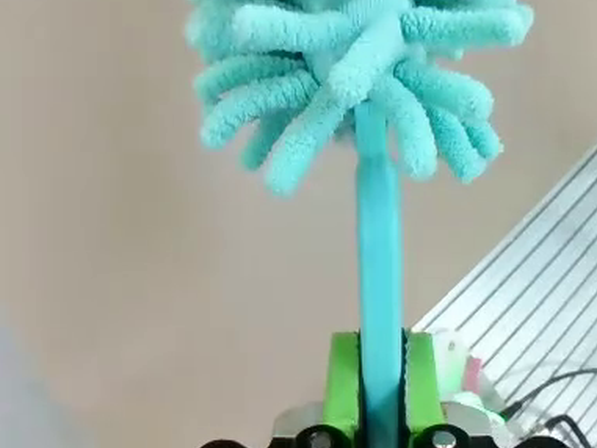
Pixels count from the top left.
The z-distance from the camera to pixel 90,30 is 371 mm.
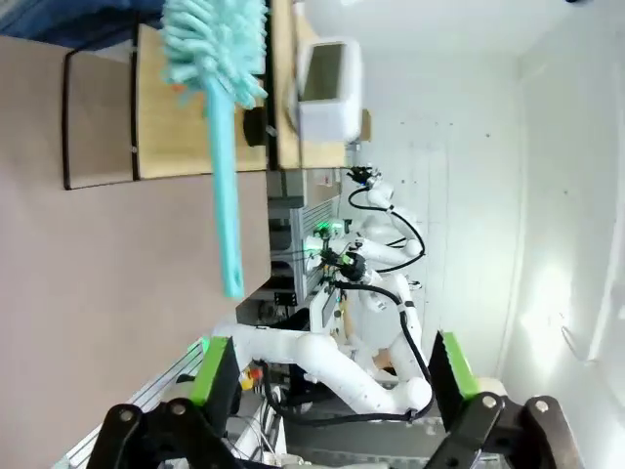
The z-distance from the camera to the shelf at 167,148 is 434 mm.
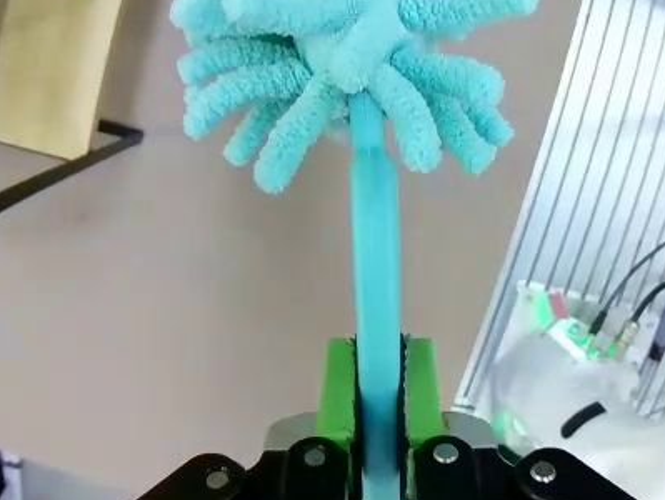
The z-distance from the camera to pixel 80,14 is 366 mm.
